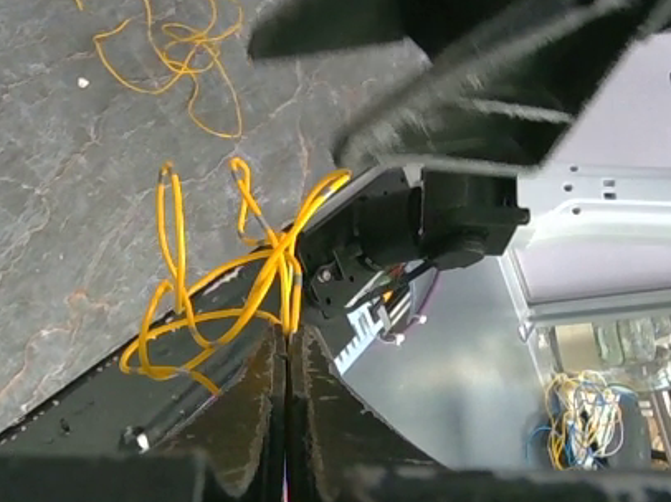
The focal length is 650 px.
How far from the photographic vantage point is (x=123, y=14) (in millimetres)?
418

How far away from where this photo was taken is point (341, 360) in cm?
54.3

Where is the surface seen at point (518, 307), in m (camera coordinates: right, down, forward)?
(0.235, 0.074, 0.850)

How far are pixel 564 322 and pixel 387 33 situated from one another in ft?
2.292

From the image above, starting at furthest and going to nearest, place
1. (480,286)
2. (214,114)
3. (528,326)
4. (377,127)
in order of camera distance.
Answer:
(528,326)
(480,286)
(214,114)
(377,127)

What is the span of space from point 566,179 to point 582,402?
567mm

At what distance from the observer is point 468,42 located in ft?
0.611

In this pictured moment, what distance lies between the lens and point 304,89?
1.850ft

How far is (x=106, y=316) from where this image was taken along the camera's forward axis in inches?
14.64

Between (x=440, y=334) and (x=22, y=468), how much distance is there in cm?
66.2

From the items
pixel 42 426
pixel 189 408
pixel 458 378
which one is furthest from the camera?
pixel 458 378

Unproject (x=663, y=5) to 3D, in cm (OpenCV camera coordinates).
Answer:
(9.2, -6.9, 18.6)

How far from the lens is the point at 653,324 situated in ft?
2.702

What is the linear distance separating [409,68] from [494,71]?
1.826ft

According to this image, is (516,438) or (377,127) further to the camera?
(516,438)

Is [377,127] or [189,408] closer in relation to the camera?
[377,127]

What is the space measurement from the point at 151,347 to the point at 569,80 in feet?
0.944

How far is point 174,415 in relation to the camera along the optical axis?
0.397 m

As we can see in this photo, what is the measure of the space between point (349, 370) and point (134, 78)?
29.5cm

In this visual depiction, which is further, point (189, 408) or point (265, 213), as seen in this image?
point (265, 213)

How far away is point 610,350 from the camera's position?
0.881m

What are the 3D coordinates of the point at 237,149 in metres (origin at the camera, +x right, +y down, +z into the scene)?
(-0.074, -0.076, 0.484)

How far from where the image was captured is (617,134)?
742mm
